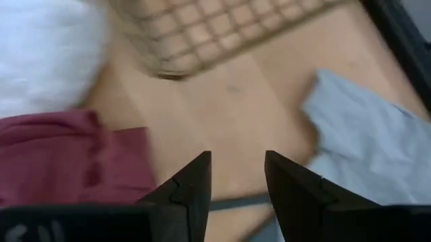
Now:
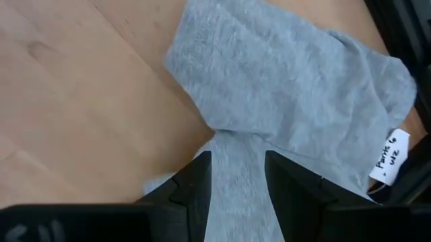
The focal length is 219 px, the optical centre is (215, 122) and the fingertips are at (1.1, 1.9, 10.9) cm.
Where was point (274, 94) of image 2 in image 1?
[361, 133]
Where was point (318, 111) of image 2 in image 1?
[390, 150]
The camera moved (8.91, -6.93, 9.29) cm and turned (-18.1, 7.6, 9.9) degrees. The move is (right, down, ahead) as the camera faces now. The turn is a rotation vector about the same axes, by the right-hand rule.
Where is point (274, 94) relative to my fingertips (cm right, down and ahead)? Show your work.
Match in image 1: (361, 133)
Lens distortion: small
With the camera's turn undone = (361, 133) rotated by (18.1, -7.6, -9.9) degrees = (322, 42)
Shift in y = 42 - 94 = -52 px
Pixels from centre = 42 - 122 = -80 px
Depth = (focal length * move down - pixels from centre * move ahead) / shift = (219 * (-6.93) - (-80) * 9.29) / (-52) = (-1517.67 - (-743.2)) / (-52) = -774.47 / (-52) = 14.9 cm
Right of the camera = (x - centre x) * depth / focal length = (274 - 215) * 14.9 / 219 = 4.0 cm
Down from the camera = (y - centre y) * depth / focal length = (94 - 122) * 14.9 / 219 = -1.9 cm
From the fingertips = (right, down, depth) - fingertips = (4.0, -1.9, 14.9) - (1.1, 1.9, 10.9) = (2.9, -3.8, 4.0) cm
Between the fingers? no
